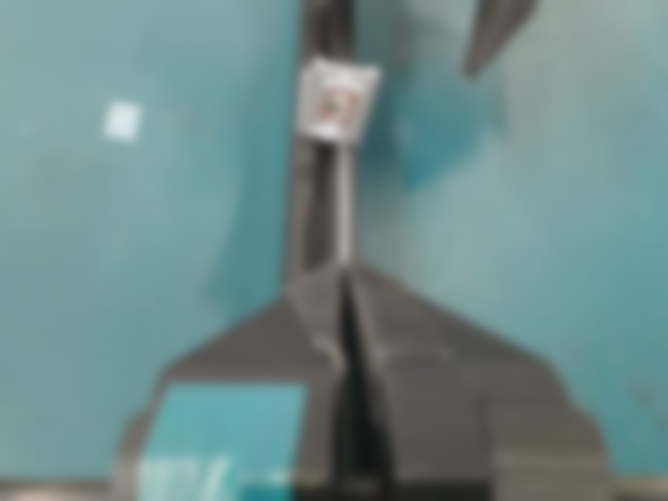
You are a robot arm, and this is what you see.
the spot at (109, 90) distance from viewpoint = 25.7 cm.
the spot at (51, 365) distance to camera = 19.1 cm.
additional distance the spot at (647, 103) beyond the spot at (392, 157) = 5.5 cm.
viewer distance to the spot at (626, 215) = 27.8 cm.
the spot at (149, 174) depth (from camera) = 23.7 cm.
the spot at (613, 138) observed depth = 30.6 cm.
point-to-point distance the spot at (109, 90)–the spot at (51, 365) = 11.5 cm.
